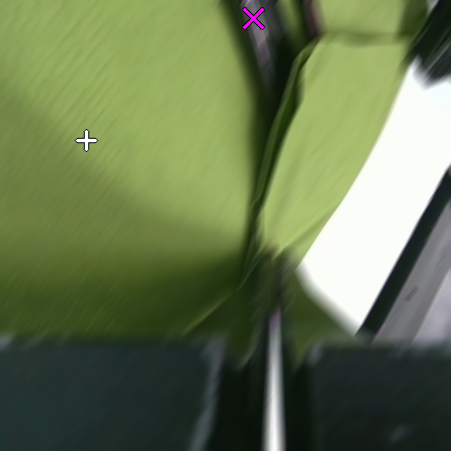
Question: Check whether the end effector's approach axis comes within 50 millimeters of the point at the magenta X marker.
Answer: no

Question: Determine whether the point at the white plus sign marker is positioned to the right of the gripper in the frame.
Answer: no

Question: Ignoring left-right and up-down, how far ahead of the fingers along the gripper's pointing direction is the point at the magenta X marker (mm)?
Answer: 21

